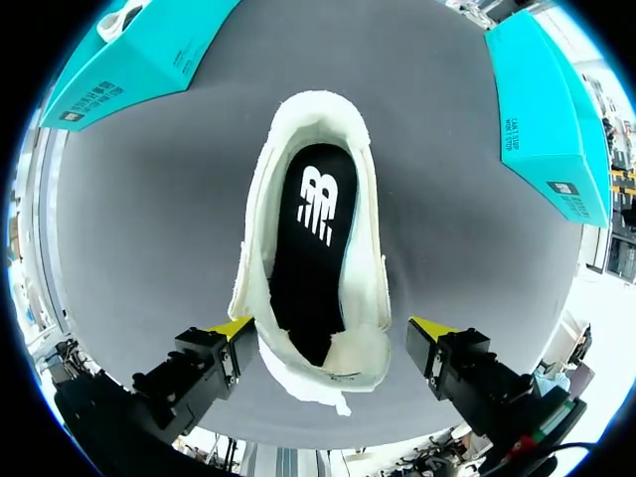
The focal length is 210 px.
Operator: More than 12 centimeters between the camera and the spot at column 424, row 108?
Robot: yes
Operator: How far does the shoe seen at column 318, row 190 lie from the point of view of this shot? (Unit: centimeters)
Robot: The shoe seen at column 318, row 190 sits about 15.4 centimeters away.
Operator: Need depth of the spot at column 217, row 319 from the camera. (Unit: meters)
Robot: 0.214 meters or so.
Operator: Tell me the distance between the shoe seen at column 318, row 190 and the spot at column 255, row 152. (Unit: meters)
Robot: Roughly 0.086 meters in a straight line.
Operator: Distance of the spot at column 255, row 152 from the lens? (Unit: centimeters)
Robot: Looks like 18.1 centimeters.
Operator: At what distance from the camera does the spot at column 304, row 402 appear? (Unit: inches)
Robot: Approximately 10.2 inches.
